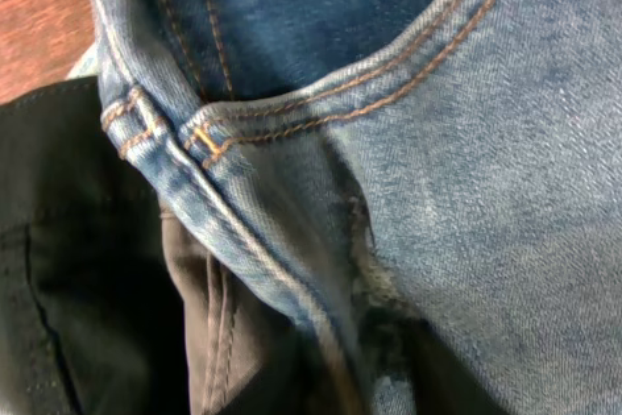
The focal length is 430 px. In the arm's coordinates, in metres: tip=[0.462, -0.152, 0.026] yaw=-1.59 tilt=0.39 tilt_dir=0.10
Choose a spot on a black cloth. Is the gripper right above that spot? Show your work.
Black cloth: pixel (54, 250)
Where the gripper would land: (364, 340)
Error right in the image ≈ -0.079 m
Error up in the image ≈ 0.016 m
Image right, in the arm's axes = (cos(yaw), sin(yaw)) = (cos(-1.59), sin(-1.59)) = (-0.019, -1.000)
Image up, in the arm's axes = (-sin(yaw), cos(yaw)) = (1.000, -0.019)
Move = error right · image right + error up · image up = -0.079 · (-0.019, -1.000) + 0.016 · (1.000, -0.019) = (0.018, 0.079) m
Goal = tip + move = (0.462, -0.152) + (0.018, 0.079) = (0.480, -0.073) m
Distance to move = √(0.018² + 0.079²) = 0.081 m
Lined up (within 0.02 m)? 0.081 ≥ 0.02, so no
